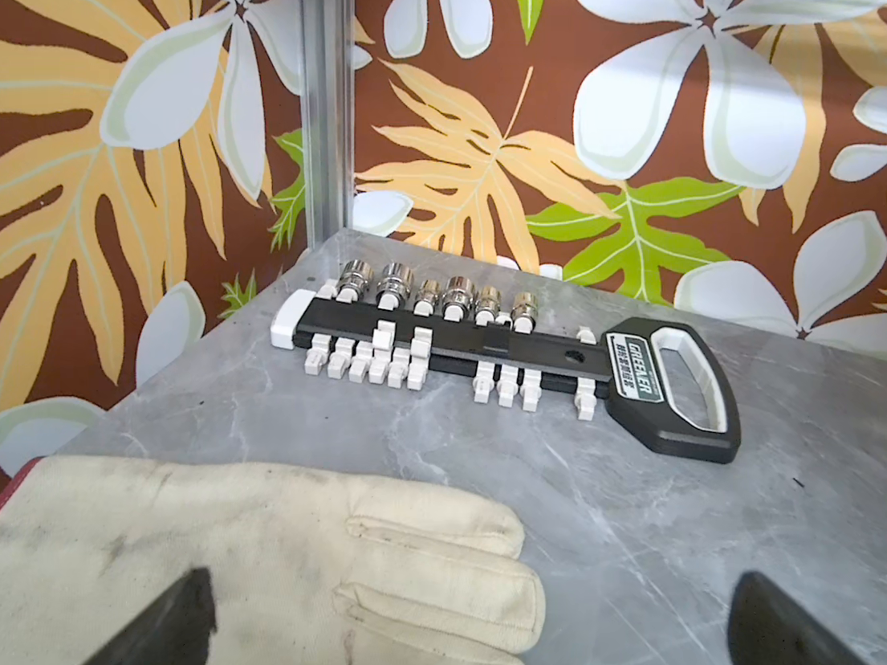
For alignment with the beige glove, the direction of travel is left.
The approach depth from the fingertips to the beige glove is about 0.09m.
